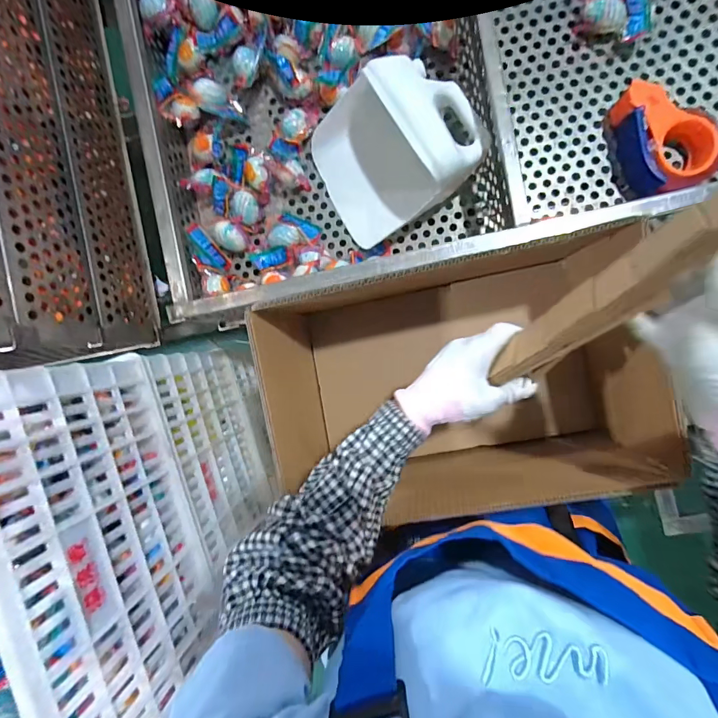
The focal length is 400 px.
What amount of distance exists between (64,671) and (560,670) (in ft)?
1.425

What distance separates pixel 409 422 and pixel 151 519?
391 mm

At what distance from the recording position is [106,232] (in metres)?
0.662

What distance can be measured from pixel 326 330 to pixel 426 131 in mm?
313

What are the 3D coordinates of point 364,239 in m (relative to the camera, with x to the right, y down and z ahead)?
(0.010, -0.199, 0.674)

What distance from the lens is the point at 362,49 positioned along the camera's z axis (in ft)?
1.995

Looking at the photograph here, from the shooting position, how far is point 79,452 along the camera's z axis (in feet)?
1.529

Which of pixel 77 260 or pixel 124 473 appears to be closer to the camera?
pixel 124 473

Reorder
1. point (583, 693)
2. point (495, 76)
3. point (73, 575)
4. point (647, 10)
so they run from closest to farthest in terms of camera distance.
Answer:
point (583, 693) → point (73, 575) → point (495, 76) → point (647, 10)

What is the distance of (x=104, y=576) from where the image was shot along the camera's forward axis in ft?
1.444

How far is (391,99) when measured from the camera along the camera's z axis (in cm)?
53.2

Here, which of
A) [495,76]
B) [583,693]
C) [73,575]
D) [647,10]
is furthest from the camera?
[647,10]

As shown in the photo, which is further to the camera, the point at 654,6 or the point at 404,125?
the point at 654,6

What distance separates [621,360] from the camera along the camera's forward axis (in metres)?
0.474

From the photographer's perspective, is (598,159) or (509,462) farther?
(598,159)

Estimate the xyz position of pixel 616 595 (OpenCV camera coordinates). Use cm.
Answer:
(15.8, 14.5, 24.8)

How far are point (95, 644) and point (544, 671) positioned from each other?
0.439m

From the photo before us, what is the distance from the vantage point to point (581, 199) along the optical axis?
0.615 metres

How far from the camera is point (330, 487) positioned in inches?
14.74

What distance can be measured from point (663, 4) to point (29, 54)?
90.4cm

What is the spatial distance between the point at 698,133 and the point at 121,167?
0.891 metres

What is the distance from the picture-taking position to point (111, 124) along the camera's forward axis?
0.710 metres

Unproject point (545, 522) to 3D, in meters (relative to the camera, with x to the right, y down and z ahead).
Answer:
(0.209, 0.184, 0.454)
